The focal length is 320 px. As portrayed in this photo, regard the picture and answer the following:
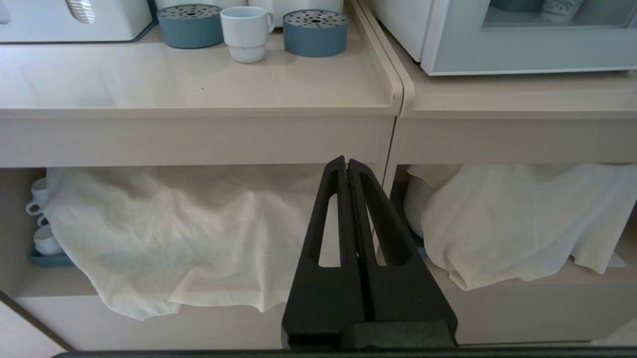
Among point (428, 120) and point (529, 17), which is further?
point (529, 17)

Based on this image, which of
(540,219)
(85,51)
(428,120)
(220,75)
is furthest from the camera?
(540,219)

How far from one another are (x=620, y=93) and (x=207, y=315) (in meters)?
0.942

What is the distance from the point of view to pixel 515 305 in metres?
0.864

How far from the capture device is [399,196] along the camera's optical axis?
93.5cm

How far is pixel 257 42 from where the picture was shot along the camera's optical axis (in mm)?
522

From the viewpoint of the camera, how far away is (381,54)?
0.512m

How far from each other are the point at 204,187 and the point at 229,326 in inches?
16.02

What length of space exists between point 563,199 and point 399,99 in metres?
0.539

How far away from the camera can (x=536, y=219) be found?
74.5 cm

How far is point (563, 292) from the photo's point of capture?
2.730 feet

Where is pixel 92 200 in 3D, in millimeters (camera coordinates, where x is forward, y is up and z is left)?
(732, -41, 515)

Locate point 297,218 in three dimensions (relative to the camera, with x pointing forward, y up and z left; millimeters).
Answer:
(734, -82, 49)

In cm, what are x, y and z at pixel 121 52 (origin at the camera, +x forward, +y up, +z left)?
(57.1, 22.9, 35.0)

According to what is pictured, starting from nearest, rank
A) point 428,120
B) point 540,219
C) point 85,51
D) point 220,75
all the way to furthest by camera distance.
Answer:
point 428,120 → point 220,75 → point 85,51 → point 540,219

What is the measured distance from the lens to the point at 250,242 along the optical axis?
0.729 meters

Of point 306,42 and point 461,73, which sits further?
point 306,42

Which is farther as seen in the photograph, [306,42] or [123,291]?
[123,291]

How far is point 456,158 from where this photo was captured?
512 millimetres

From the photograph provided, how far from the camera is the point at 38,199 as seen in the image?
76.9cm

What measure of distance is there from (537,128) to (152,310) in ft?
2.829

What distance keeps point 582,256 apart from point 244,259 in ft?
2.786

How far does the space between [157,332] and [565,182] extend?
1.068m
